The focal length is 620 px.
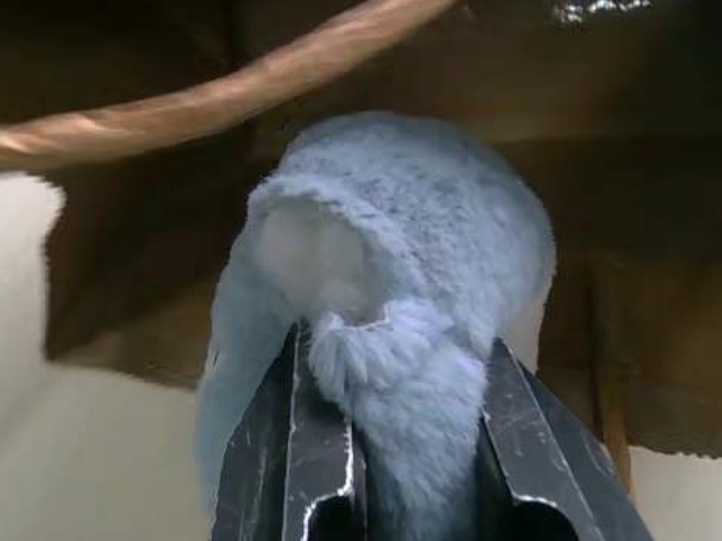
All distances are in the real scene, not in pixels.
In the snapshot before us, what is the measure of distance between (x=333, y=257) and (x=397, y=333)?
1.3cm

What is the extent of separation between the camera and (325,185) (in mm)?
76

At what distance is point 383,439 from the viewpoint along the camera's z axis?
0.063 metres

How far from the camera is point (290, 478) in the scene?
58 mm

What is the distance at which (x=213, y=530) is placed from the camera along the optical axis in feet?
0.186

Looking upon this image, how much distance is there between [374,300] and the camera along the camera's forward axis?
0.070m

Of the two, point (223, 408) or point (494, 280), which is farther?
point (223, 408)

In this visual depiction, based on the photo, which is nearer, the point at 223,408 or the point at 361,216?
the point at 361,216

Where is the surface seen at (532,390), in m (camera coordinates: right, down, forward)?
(0.019, 0.013, 0.069)

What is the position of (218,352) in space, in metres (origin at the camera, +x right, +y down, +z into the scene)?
(-0.023, 0.013, 0.099)

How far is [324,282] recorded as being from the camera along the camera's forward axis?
2.95 inches

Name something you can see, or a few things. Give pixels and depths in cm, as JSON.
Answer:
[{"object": "fuzzy toy", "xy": [383, 289], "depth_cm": 7.0}]

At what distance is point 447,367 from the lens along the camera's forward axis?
0.066 m

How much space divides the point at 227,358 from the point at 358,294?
3.4cm

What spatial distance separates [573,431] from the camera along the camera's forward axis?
0.066 m
